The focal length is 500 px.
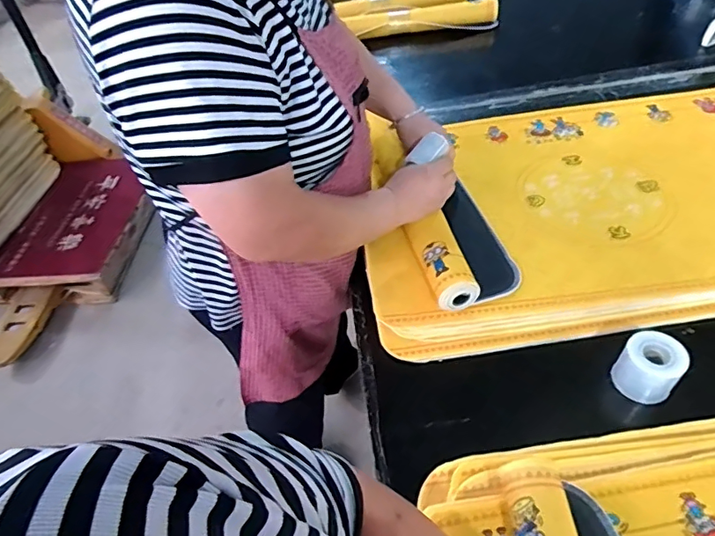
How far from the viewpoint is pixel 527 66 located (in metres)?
1.356

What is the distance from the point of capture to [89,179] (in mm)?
2432

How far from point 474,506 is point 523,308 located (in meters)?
0.295

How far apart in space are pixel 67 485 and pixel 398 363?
54.9cm

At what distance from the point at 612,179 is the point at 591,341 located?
354mm

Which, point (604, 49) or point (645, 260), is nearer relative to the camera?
point (645, 260)

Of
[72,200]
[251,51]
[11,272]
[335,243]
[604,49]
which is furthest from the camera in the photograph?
[72,200]

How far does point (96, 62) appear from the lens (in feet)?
1.551

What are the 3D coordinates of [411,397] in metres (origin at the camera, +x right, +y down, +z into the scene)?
(0.073, 0.175, 0.677)

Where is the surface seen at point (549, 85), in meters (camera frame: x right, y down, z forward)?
(0.455, -0.434, 1.217)

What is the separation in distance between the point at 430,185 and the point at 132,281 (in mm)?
1729

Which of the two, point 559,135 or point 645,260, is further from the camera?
point 559,135

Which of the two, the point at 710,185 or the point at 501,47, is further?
the point at 501,47

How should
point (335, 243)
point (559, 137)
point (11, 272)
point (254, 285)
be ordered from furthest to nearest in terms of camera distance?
point (11, 272), point (559, 137), point (254, 285), point (335, 243)

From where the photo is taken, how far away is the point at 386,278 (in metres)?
0.771

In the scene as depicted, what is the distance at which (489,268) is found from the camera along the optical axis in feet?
2.514

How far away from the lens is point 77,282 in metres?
2.045

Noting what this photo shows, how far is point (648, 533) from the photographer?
1.708ft

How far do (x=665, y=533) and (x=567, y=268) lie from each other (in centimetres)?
37.1

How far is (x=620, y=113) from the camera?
3.407ft

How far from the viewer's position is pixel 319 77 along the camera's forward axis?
58.6 centimetres

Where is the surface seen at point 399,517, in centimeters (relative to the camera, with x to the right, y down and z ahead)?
(3.3, 19.6, 39.1)

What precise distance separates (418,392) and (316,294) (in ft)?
0.744
